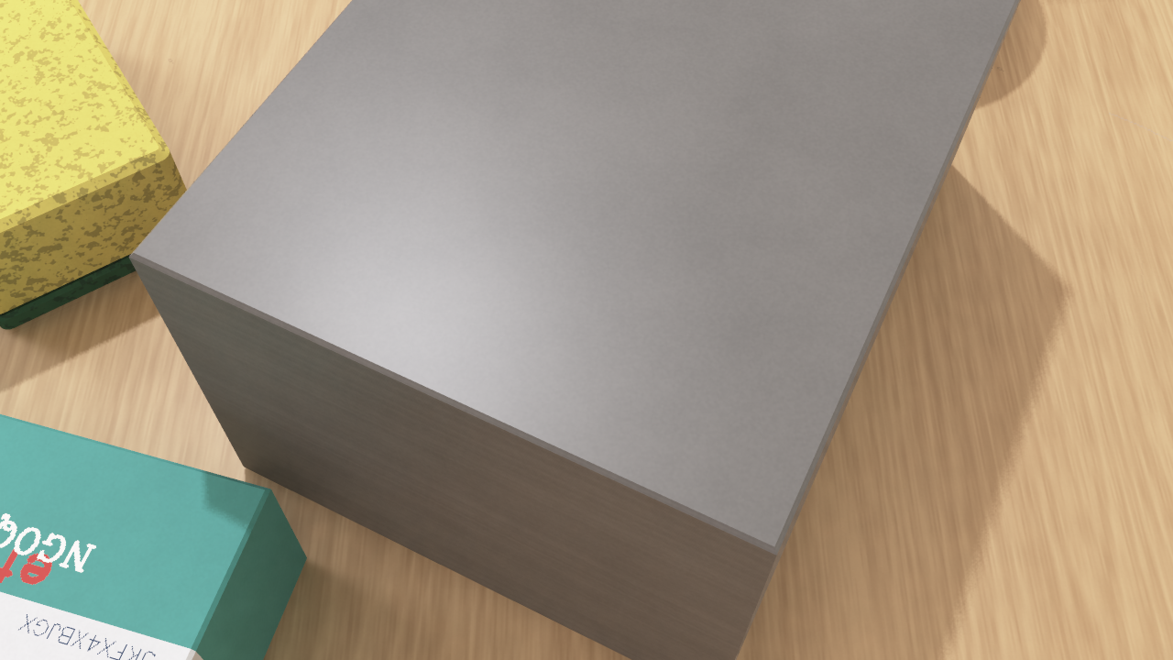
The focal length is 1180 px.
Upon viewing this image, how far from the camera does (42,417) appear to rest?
291mm

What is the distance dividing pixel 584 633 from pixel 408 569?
1.71 inches

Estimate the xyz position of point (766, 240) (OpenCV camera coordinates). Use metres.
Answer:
(0.032, -0.016, 0.212)

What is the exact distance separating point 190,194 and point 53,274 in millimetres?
102

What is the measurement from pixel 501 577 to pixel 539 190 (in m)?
0.089

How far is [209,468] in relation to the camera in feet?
0.931

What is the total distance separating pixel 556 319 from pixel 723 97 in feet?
0.199

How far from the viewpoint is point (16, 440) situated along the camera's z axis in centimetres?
24.3

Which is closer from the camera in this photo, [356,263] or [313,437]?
[356,263]

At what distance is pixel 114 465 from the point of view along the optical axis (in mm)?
240

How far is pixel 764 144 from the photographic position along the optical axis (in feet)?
0.735

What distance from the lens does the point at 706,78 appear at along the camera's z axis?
233mm

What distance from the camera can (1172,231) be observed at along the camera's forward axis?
1.065 ft

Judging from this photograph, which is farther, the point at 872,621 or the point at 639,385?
the point at 872,621

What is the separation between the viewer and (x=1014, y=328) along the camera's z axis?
307 millimetres

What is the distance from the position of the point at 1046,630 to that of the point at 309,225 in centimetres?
18.4

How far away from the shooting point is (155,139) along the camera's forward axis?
29.1cm

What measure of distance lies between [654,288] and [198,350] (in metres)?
0.093

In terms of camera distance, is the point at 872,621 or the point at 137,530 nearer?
the point at 137,530

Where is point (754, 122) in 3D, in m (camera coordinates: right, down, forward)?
(0.032, -0.040, 0.227)

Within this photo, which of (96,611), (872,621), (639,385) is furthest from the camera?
(872,621)

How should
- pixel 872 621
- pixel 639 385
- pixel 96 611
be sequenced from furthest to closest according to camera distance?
pixel 872 621 > pixel 96 611 > pixel 639 385

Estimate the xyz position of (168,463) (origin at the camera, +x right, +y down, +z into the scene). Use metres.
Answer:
(-0.085, 0.027, 0.241)
